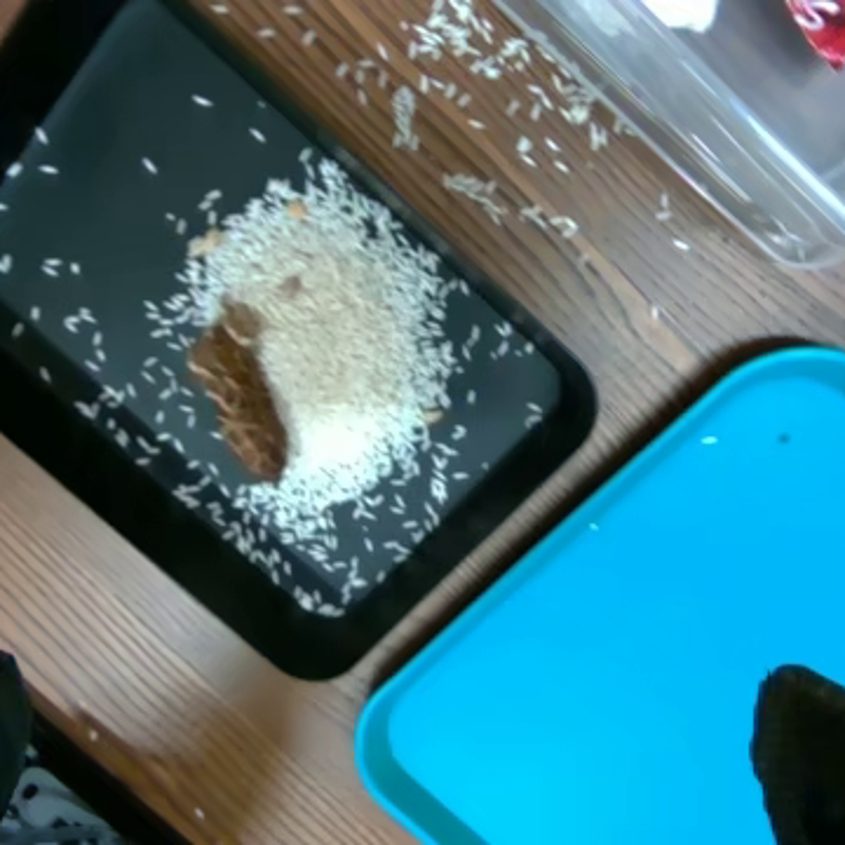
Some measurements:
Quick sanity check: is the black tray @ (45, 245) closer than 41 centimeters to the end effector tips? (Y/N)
Y.
